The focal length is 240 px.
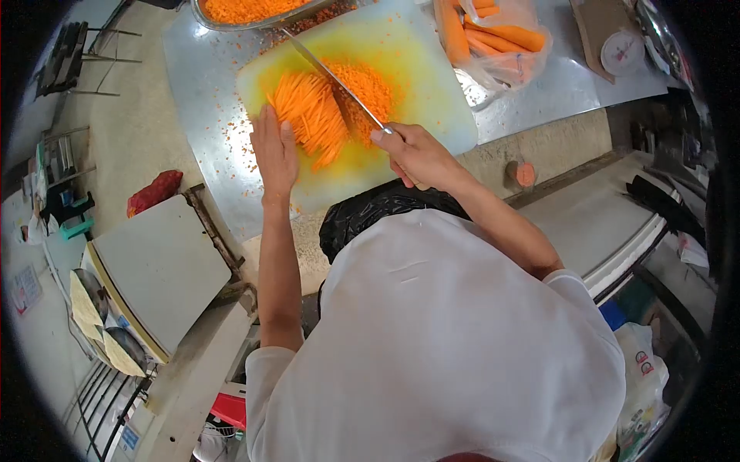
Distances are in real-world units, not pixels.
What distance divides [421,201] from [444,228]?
100mm

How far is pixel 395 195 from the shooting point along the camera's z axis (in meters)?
0.404

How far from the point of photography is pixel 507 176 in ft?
4.090

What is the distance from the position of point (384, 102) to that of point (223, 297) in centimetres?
142.7

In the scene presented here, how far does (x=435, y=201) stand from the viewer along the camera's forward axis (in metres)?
0.393

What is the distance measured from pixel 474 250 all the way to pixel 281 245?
11.19 inches

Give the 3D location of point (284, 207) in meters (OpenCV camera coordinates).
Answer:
(-0.128, -0.027, 0.378)

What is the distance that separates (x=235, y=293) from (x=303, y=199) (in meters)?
1.292

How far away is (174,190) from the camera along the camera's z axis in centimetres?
119.7

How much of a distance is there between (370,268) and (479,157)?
4.104 feet

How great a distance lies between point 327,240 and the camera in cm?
50.7

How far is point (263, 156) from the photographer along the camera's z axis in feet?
1.203

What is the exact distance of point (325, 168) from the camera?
0.431 meters

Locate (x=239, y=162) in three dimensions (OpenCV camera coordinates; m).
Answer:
(-0.272, -0.136, 0.464)

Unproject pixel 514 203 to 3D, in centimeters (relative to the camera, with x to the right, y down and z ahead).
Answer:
(94.8, -12.9, 124.8)

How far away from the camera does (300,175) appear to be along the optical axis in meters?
0.437

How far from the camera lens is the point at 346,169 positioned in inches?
16.96
